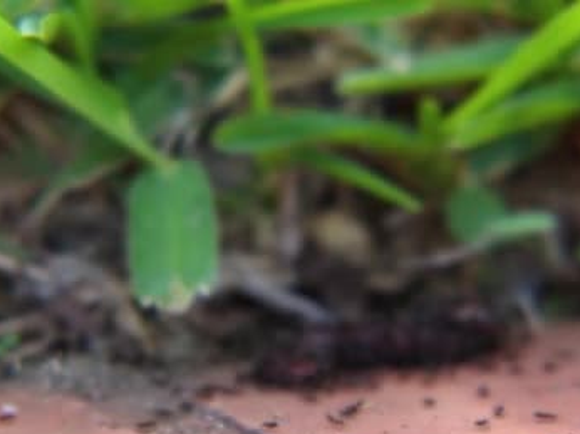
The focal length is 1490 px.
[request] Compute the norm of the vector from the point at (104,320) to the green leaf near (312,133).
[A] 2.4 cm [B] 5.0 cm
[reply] B
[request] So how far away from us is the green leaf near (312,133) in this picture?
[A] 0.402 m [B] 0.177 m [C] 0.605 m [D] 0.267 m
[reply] D
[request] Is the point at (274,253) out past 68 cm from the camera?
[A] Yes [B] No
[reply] B
